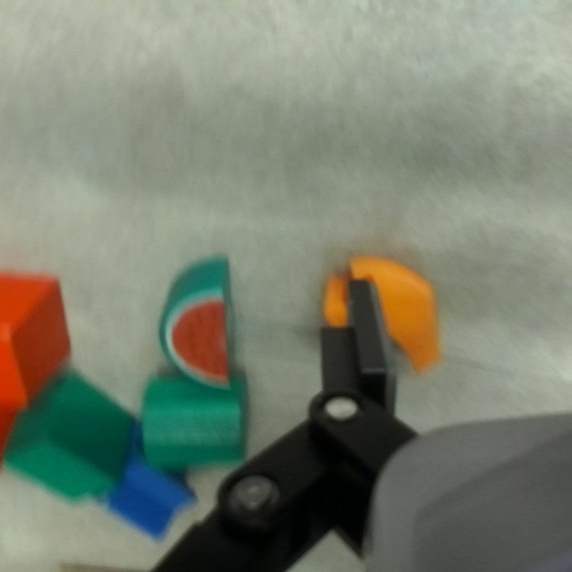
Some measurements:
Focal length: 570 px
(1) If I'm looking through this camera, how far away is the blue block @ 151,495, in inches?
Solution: 10.6 in.
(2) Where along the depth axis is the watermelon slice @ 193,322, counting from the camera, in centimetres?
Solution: 21.9 cm.
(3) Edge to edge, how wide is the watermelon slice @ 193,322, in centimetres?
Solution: 2.6 cm.
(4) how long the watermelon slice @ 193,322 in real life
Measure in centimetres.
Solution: 4.8 cm.
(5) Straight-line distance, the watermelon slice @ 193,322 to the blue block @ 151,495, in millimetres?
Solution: 103 mm.
